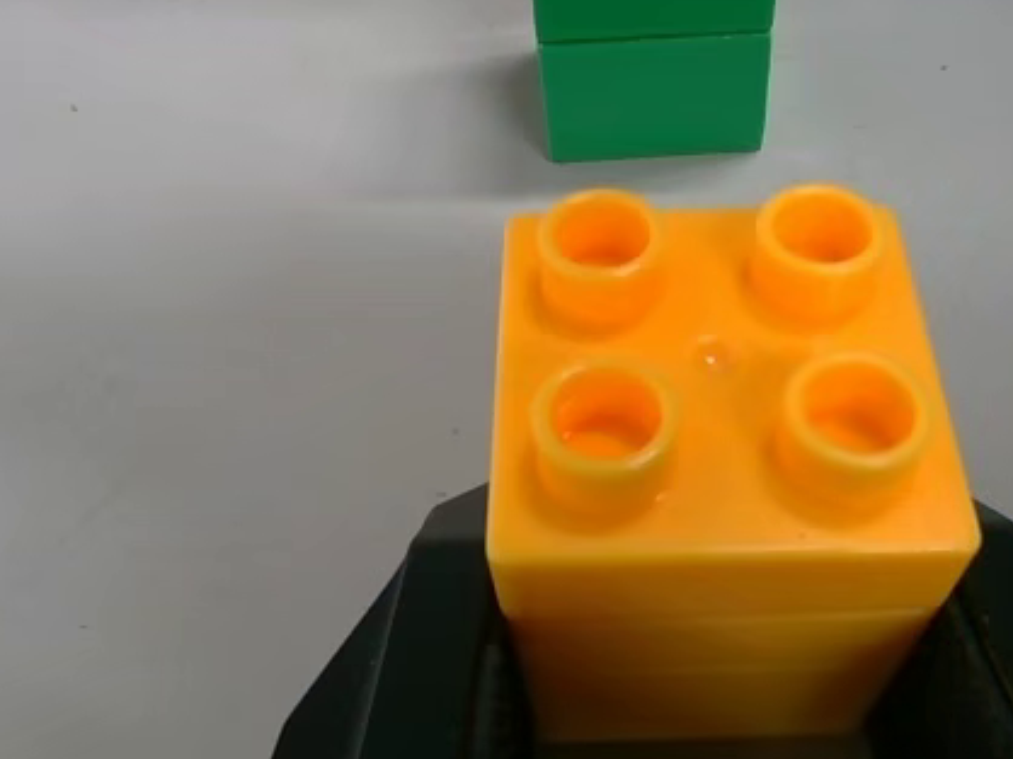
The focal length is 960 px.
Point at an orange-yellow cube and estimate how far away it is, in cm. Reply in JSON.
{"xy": [728, 493], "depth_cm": 6.5}
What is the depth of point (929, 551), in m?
0.063
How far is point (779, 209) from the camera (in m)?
0.076
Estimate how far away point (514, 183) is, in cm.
14.3
